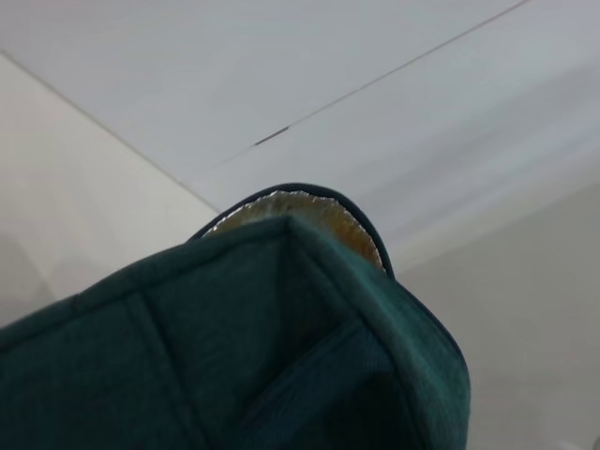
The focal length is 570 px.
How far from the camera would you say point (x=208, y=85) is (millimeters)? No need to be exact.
527 mm
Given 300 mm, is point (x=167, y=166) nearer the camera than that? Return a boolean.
false
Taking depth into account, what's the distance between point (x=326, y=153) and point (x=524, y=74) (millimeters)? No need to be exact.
279 mm
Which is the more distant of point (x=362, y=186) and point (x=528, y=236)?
point (x=528, y=236)
